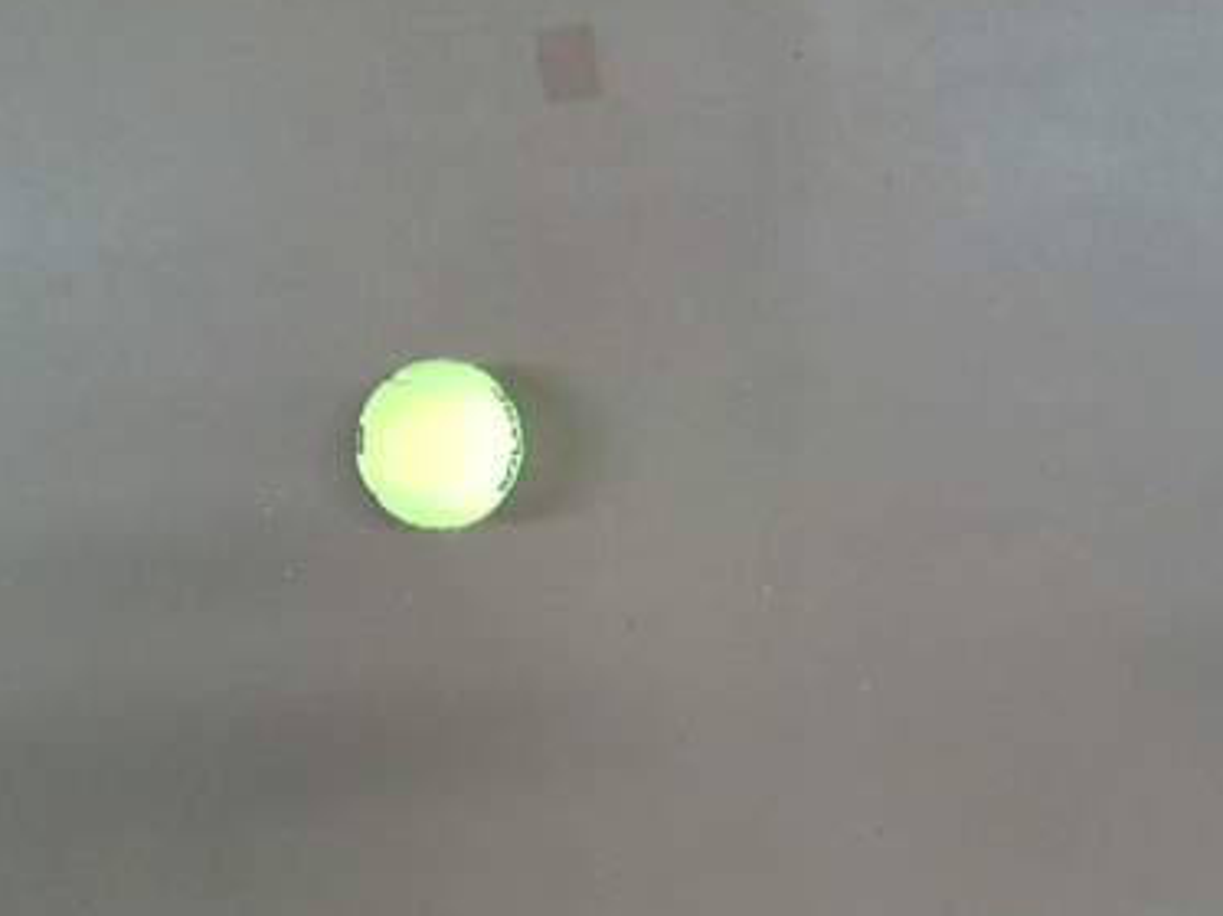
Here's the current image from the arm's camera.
Question: What distance separates the tennis ball from the camera? Tell me briefly.
Answer: Maybe 50.7 cm.

Question: Does the tennis ball stretch wider than 3 cm? Yes or no?
Answer: Yes

